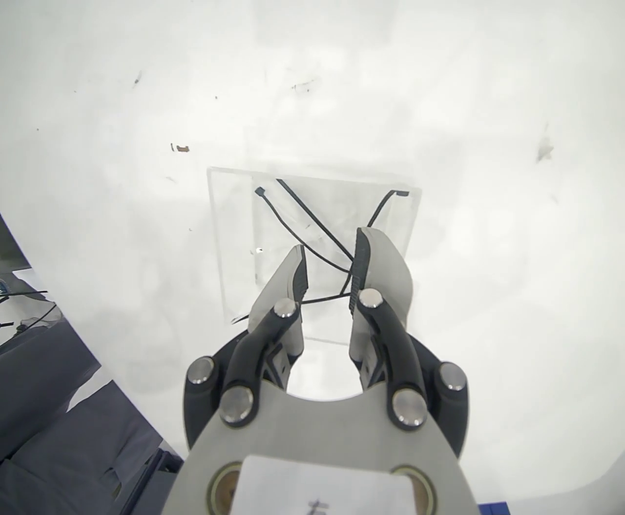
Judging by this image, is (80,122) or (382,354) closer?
(382,354)

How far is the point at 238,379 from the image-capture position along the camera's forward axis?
0.208ft

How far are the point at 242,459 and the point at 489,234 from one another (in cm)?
15.9

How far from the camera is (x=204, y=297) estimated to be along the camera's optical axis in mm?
180

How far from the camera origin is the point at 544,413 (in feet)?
0.652

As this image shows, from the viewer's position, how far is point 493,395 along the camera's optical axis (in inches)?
7.61

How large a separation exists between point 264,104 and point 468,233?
0.450 ft

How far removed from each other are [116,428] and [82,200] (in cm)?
55.9

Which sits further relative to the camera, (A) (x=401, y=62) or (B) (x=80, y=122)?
(B) (x=80, y=122)

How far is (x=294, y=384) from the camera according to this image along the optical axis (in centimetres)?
21.0

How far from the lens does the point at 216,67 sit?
0.115m

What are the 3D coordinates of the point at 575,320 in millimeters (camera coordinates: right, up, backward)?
(183, -52, -157)

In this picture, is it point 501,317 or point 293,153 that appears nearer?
point 293,153

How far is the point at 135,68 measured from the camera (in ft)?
0.387

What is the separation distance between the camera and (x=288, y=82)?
0.116 metres

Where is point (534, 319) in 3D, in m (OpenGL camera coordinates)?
(0.152, -0.051, -0.159)

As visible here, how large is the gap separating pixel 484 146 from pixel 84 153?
0.244 meters

